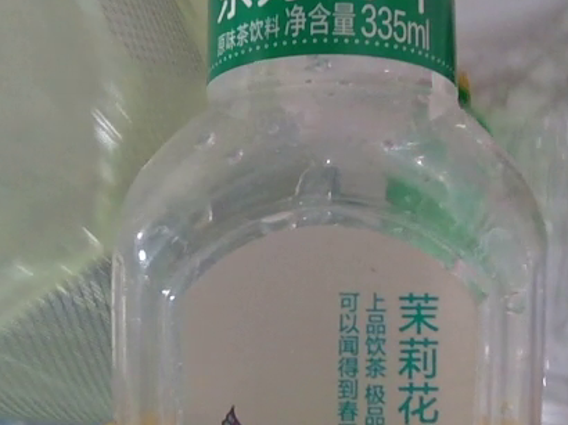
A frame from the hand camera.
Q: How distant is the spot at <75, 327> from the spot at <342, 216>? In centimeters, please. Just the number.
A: 15.6
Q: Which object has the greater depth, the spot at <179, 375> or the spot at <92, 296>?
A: spot at <92, 296>
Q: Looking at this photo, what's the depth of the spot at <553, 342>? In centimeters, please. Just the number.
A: 27.1
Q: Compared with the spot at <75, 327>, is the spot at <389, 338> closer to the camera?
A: Yes.
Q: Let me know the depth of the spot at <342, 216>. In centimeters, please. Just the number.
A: 6.4
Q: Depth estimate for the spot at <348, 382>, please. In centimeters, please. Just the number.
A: 6.1
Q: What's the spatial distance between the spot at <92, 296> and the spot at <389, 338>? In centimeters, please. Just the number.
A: 14.8
